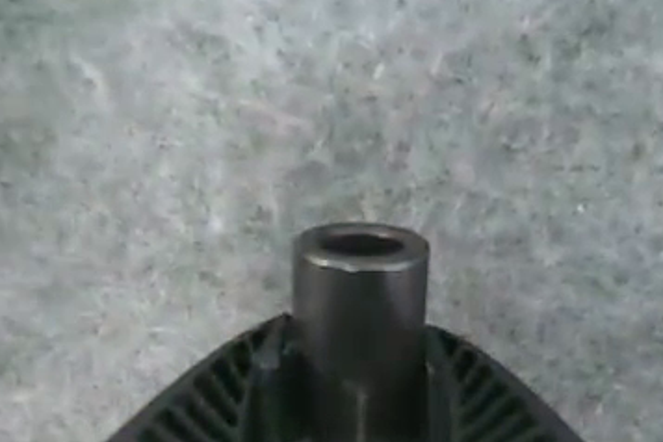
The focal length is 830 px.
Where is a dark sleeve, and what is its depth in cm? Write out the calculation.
Position in the image: (363, 277)
Opposite edges: (309, 361), (424, 361)
Size in pixels = 424 − 309 = 115 px
Physical size ≈ 1.7 cm
Depth = focal length × physical size / size in pixels = 830 × 1.7 / 115 = 12.3 cm
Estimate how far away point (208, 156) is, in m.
0.144
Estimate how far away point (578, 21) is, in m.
0.142
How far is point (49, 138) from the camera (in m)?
0.146
